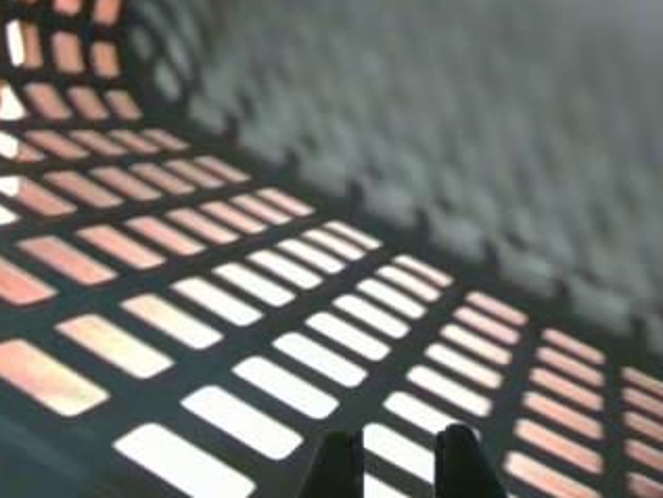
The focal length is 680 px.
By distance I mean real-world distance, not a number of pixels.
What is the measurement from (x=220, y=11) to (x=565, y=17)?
17.2cm

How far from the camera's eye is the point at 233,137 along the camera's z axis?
354mm

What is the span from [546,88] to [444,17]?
5.9 cm

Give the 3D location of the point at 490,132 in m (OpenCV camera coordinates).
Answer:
(0.074, -0.054, 0.309)

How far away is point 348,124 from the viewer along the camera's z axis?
333 mm

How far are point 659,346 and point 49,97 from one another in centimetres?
29.5

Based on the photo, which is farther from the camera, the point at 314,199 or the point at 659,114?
the point at 314,199

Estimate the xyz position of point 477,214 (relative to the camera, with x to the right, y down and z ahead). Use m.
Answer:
(0.069, -0.016, 0.314)

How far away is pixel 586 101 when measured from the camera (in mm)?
292

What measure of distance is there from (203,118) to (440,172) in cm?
12.8

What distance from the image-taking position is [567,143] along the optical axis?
0.297 metres

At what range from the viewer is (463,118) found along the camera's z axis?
0.313 m

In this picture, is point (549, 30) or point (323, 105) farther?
point (323, 105)

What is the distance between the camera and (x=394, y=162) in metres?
0.326

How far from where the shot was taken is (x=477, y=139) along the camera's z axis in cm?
31.1

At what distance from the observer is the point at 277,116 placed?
345 mm

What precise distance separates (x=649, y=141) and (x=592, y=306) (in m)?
0.078

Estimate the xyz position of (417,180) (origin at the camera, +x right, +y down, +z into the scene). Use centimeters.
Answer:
(4.2, -3.3, 32.3)

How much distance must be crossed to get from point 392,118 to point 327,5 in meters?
0.064

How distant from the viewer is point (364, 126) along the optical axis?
33.0 cm

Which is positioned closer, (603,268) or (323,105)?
(603,268)
